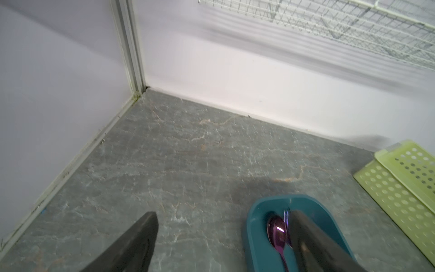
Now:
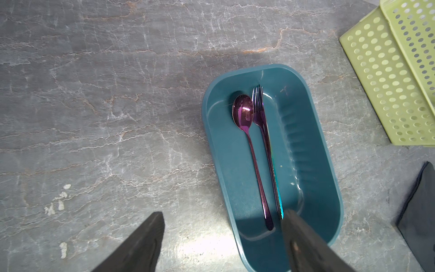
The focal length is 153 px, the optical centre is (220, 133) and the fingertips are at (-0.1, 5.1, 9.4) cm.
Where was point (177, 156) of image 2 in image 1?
[216, 267]
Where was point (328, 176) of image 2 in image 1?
out of view
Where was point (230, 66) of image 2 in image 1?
[264, 190]
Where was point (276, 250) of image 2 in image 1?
out of view
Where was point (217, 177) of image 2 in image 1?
out of view
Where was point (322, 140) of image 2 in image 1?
out of view
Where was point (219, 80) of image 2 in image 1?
[259, 202]
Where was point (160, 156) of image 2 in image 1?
[202, 264]
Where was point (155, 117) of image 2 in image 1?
[204, 224]
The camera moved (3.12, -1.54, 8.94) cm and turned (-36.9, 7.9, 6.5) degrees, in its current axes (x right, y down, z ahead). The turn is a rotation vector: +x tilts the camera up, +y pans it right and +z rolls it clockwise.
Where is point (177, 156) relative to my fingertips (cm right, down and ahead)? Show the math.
In image 1: (216, 267)
Lens distortion: small
With the camera's turn undone = (216, 267) rotated by (36.9, -7.9, -6.5) degrees = (204, 146)
Disparity in x = 204 - 177 = 27 px
Pixels from centre = 204 - 220 = -16 px
Depth = (focal length × move right - pixels from centre × move ahead) / disparity = (153 × 3.12 - (-16) × 8.94) / 27 = (477.36 - (-143.04)) / 27 = 620.4 / 27 = 23.0 cm
Right of the camera ≈ -6.5 cm
Down from the camera ≈ 3.2 cm
From the fingertips = (right, down, depth) - fingertips = (-6.5, 3.2, 23.0) - (-0.1, 5.1, 9.4) = (-6.4, -1.9, 13.6) cm
Between the fingers? no
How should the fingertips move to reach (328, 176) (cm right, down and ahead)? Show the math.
In image 1: out of view, so can't triangulate
Estimated depth ≈ 22.6 cm
Right of the camera ≈ 16.0 cm
Down from the camera ≈ 6.0 cm
From the fingertips = (right, down, depth) - fingertips = (16.0, 6.0, 22.6) - (-0.1, 5.1, 9.4) = (16.1, 0.9, 13.2) cm
Between the fingers? no
